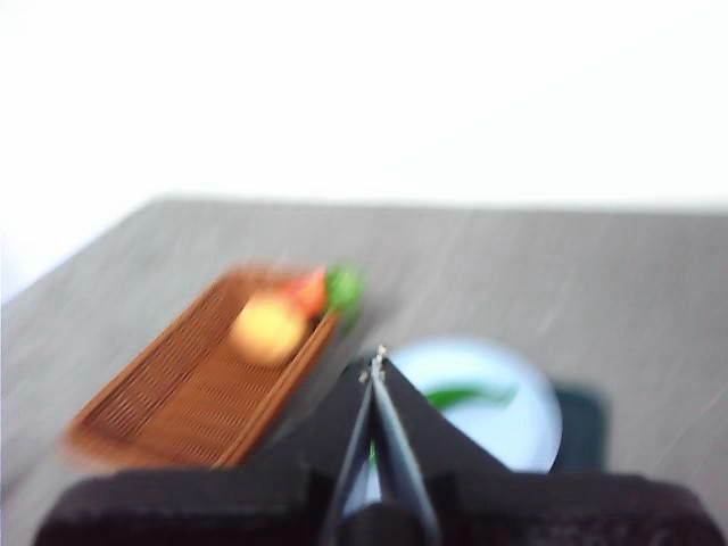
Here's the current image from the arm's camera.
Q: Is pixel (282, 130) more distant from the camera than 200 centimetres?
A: no
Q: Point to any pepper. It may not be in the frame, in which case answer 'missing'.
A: (466, 397)
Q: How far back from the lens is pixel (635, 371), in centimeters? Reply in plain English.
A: Somewhere near 49.8 centimetres.
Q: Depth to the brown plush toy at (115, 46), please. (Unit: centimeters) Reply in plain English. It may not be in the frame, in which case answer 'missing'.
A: missing
